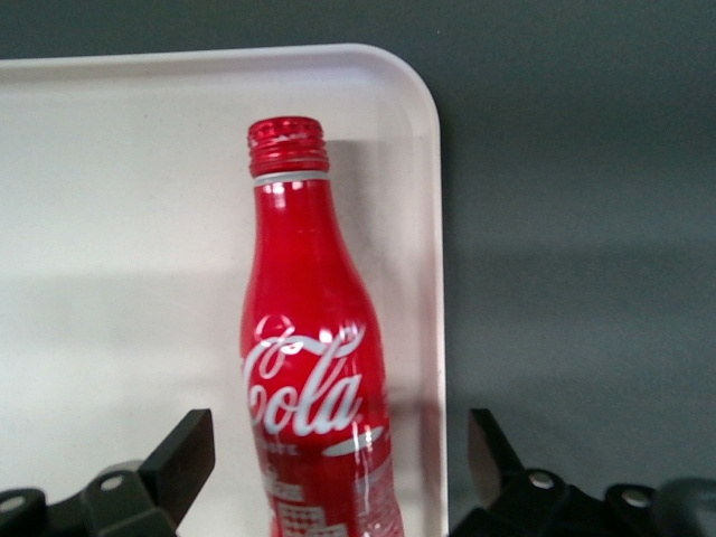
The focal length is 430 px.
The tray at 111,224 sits 18.7 cm from the camera.
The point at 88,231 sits 18.8 cm from the camera.
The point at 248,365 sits 13.7 cm from the camera.
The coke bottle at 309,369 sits 13.0 cm from the camera.
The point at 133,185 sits 18.6 cm from the camera.
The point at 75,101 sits 18.3 cm from the camera.
